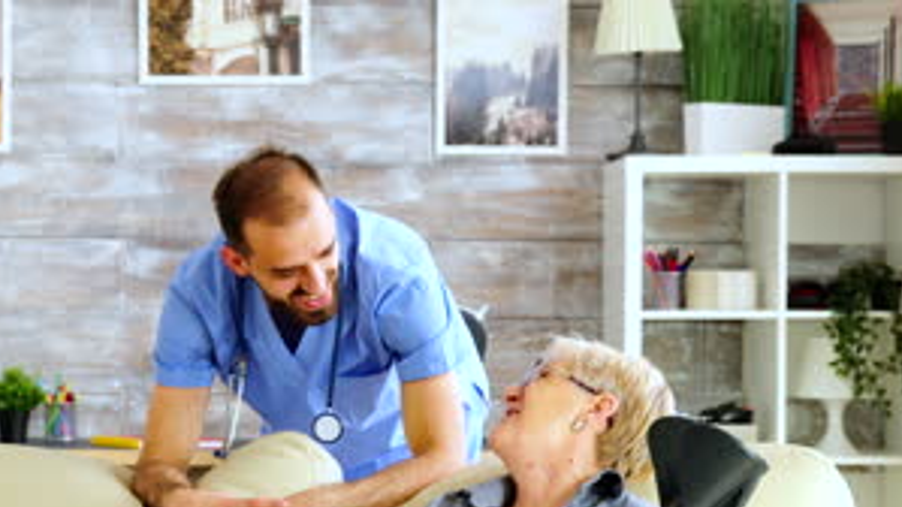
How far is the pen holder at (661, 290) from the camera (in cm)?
500.8
